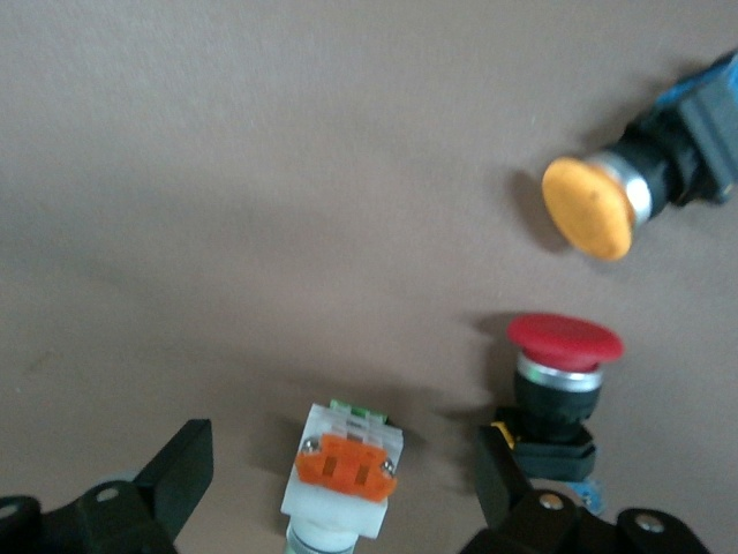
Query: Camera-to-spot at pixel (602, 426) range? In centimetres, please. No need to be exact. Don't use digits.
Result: Eighteen centimetres.
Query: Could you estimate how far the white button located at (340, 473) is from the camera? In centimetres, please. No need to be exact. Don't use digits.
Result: Fifteen centimetres.
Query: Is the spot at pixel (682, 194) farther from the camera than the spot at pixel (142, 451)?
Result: No.
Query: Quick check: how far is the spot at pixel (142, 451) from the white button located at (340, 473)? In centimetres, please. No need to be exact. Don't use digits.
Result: Nine centimetres.
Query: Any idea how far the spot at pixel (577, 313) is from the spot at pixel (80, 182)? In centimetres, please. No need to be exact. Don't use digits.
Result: Twenty centimetres.
